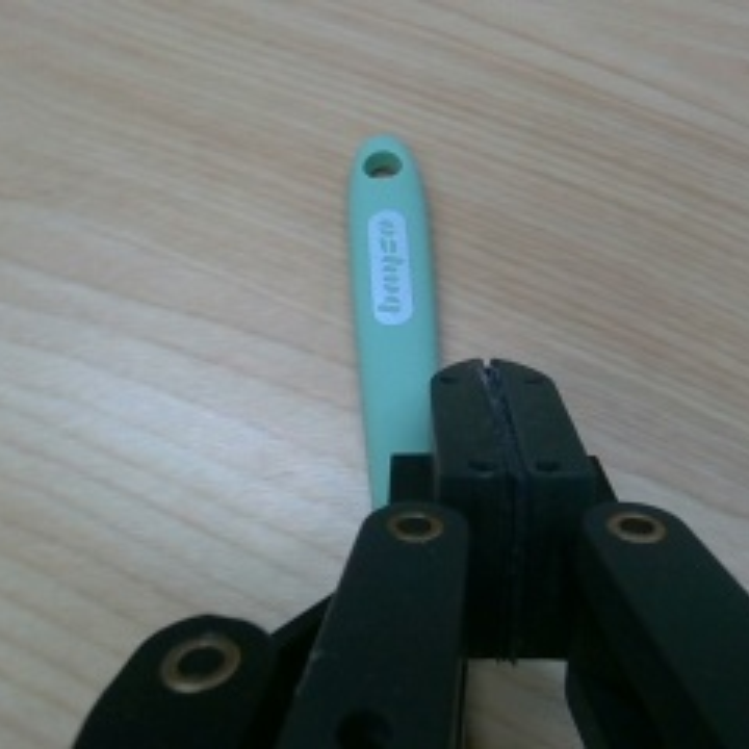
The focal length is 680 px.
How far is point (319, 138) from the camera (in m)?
0.145
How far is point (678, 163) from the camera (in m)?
0.139
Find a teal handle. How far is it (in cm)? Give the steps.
Position in the image: (391, 266)
Endpoints: (357, 323), (435, 317)
Size in the image = √((435 - 357)² + (323 - 317)²) = 78 px
Physical size ≈ 1.4 cm
Depth = focal length · physical size / size in the image = 680 · 1.4 / 78 = 12.2 cm
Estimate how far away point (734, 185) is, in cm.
13.6
